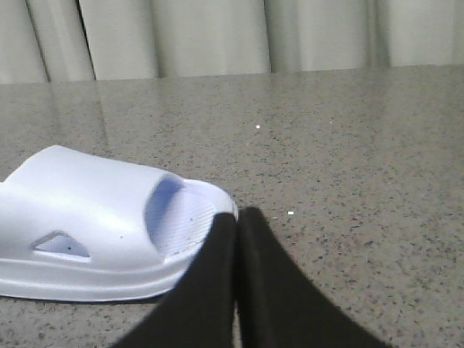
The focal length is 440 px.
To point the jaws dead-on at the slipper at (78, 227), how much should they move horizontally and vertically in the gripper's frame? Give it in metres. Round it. Left by 0.08 metres / down by 0.06 metres
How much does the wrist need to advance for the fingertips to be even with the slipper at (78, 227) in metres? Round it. 0.10 metres
